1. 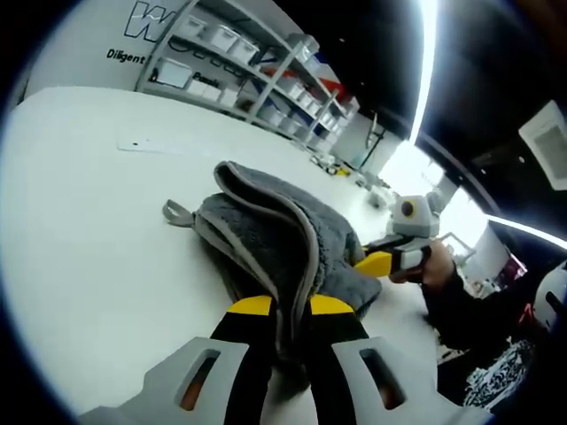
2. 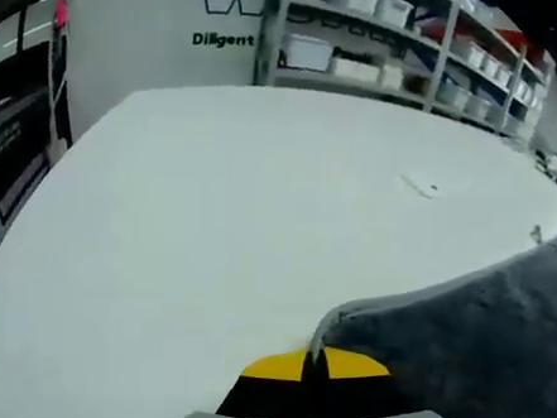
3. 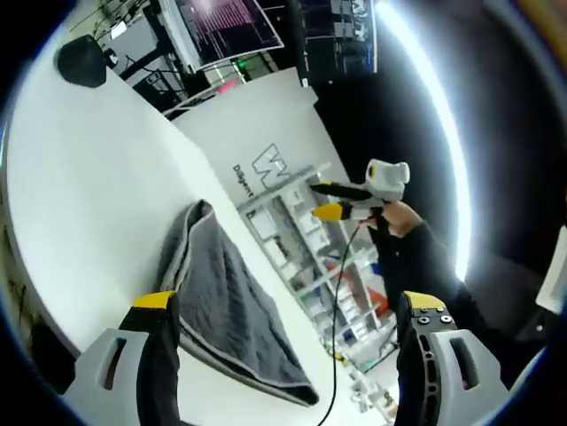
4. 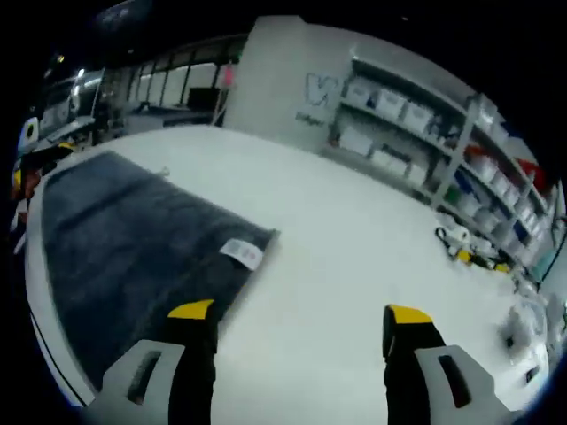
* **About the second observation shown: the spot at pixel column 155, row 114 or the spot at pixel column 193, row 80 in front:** the spot at pixel column 155, row 114
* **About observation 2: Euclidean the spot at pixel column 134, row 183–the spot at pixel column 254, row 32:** 2.3 m
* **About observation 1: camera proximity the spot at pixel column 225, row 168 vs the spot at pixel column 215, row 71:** the spot at pixel column 225, row 168
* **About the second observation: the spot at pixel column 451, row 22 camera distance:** 1.6 m
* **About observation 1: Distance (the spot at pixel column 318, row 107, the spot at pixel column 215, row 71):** 2.0 m
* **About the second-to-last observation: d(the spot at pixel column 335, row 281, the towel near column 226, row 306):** 3.4 m
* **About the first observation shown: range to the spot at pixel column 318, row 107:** 3.2 m
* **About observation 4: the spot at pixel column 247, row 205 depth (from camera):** 0.4 m
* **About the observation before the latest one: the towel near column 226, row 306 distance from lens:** 0.2 m
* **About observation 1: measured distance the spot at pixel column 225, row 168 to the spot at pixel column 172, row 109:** 0.6 m
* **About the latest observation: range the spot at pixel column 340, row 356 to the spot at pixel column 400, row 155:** 2.7 m
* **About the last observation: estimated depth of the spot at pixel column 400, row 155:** 2.2 m
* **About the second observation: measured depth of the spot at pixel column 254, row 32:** 2.0 m
